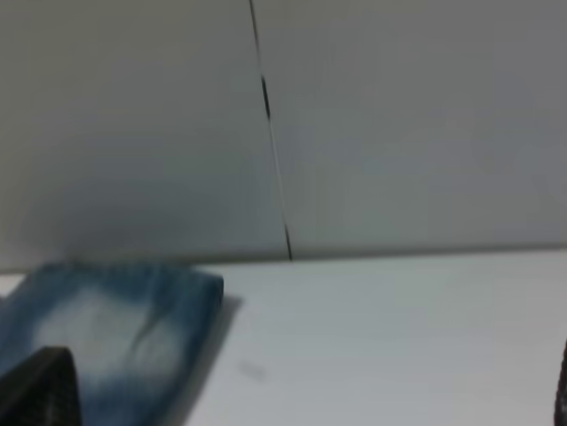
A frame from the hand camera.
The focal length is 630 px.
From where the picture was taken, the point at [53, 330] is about sixty-one centimetres away.
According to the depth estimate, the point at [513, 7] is fifty-three centimetres from the camera.
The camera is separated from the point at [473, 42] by fifty-five centimetres.
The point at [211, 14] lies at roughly fifty-six centimetres from the camera.
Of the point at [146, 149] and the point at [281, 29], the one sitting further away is the point at [146, 149].
